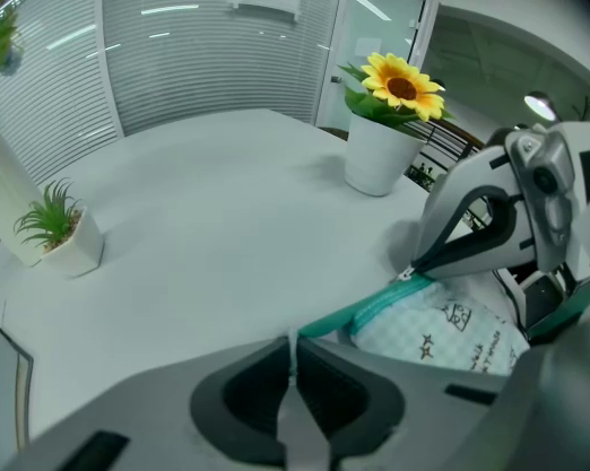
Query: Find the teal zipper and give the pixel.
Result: column 369, row 307
